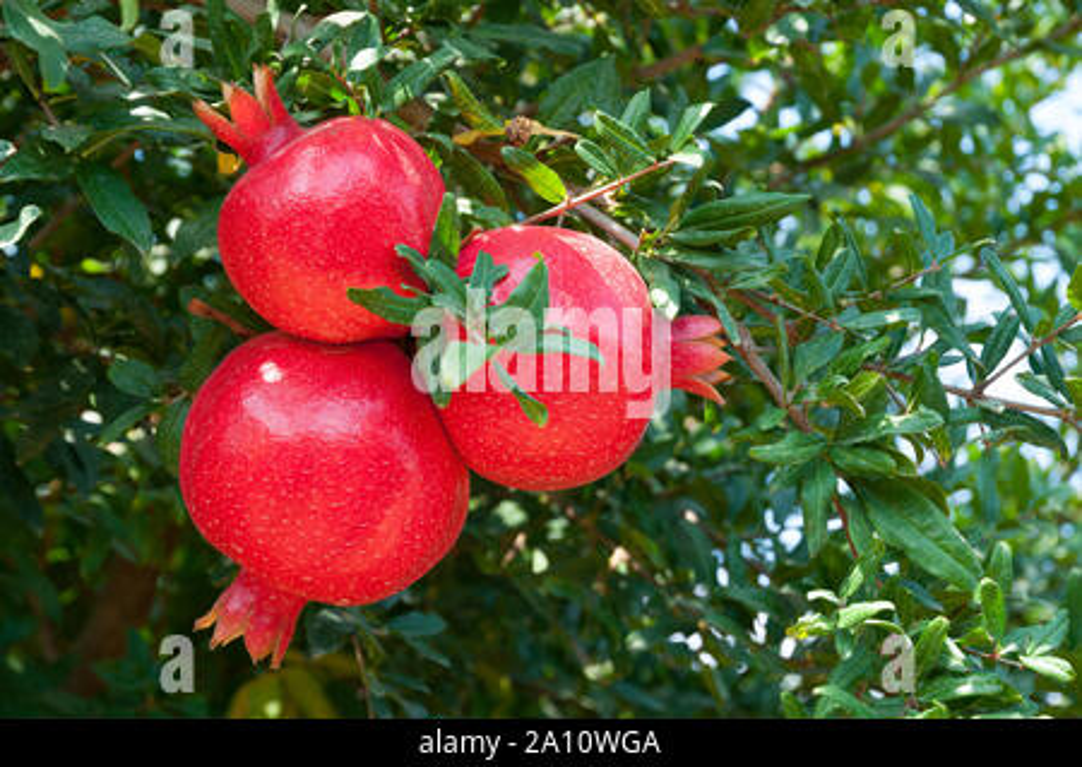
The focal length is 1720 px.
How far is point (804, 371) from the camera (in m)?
0.587
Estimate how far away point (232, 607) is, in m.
0.564
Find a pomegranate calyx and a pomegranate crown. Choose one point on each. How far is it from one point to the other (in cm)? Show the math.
Pomegranate calyx: at (253, 619), depth: about 56.6 cm
Pomegranate crown: at (251, 119), depth: about 53.7 cm
Offset across the image: about 16.0 cm
Depth offset = 56.6 - 53.7 = 2.9 cm
Total distance = sqrt(offset across the image^2 + depth offset^2) = sqrt(16.0^2 + 2.9^2) = 16.3 cm
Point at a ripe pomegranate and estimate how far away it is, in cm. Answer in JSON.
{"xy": [316, 482], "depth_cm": 51.5}
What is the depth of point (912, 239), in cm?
64.8
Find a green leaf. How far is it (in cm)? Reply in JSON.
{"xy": [919, 530], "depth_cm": 56.5}
